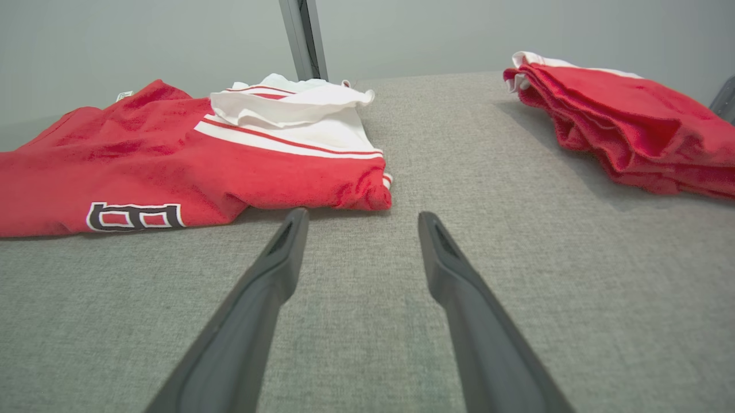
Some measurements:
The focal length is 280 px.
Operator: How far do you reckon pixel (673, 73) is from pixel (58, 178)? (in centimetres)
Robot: Roughly 105.6 cm.
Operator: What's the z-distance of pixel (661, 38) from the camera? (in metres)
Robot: I'd estimate 0.560 m.
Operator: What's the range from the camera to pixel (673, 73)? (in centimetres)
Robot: The depth is 59.9 cm.
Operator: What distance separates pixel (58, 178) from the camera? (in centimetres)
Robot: It's 20.8 cm away.
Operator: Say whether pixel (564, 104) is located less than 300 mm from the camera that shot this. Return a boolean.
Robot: True
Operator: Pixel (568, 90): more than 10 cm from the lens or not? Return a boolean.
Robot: True
